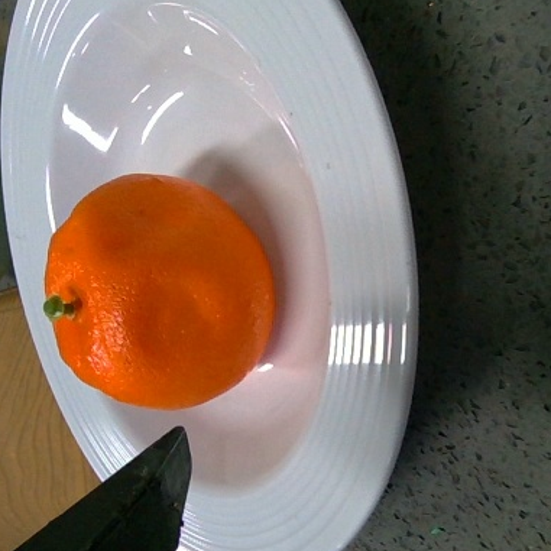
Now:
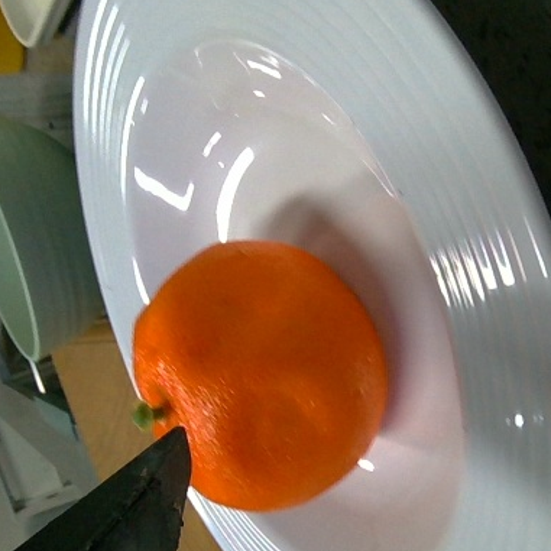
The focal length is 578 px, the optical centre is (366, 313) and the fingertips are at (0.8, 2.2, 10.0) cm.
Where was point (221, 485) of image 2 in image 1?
[122, 366]
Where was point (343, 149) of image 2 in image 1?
[256, 108]
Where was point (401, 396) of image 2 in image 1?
[284, 325]
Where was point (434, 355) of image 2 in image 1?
[314, 288]
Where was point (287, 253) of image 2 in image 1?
[197, 187]
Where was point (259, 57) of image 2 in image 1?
[195, 19]
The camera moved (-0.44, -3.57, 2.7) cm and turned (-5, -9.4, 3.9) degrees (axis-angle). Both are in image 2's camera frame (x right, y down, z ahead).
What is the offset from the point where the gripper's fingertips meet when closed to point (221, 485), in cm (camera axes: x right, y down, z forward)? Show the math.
Same point in image 1: (122, 366)
Lens distortion: small
Corrected for the turn = (122, 366) rotated by (5, 9.4, -3.9) degrees = (230, 326)
Parallax in y = 326 - 485 = -159 px
Pixels from centre = 326 - 313 = 13 px
Depth = (focal length × move down - pixels from centre × move ahead) / parallax = (578 × (-3.57) - 13 × 2.7) / (-159) = (-2063.46 - 35.1) / (-159) = -2098.56 / (-159) = 13.2 cm
Right of the camera = (x - centre x) × depth / focal length = (221 - 366) × 13.2 / 578 = -3.3 cm
Down from the camera = (y - centre y) × depth / focal length = (485 - 313) × 13.2 / 578 = 3.9 cm
Offset = (right, down, depth) - fingertips = (-3.3, 3.9, 13.2) - (0.8, 2.2, 10.0) = (-4.1, 1.7, 3.2) cm
Between the fingers? no
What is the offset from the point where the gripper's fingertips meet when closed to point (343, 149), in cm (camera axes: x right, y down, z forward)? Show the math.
Same point in image 1: (256, 108)
Lens distortion: small
Corrected for the turn = (256, 108) rotated by (5, 9.4, -3.9) degrees = (334, 59)
Parallax in y = 59 - 149 = -90 px
Pixels from centre = 59 - 313 = -254 px
Depth = (focal length × move down - pixels from centre × move ahead) / parallax = (578 × (-3.57) - (-254) × 2.7) / (-90) = (-2063.46 - (-685.8)) / (-90) = -1377.66 / (-90) = 15.3 cm
Right of the camera = (x - centre x) × depth / focal length = (343 - 366) × 15.3 / 578 = -0.6 cm
Down from the camera = (y - centre y) × depth / focal length = (149 - 313) × 15.3 / 578 = -4.3 cm
Offset = (right, down, depth) - fingertips = (-0.6, -4.3, 15.3) - (0.8, 2.2, 10.0) = (-1.4, -6.5, 5.3) cm
Between the fingers? no
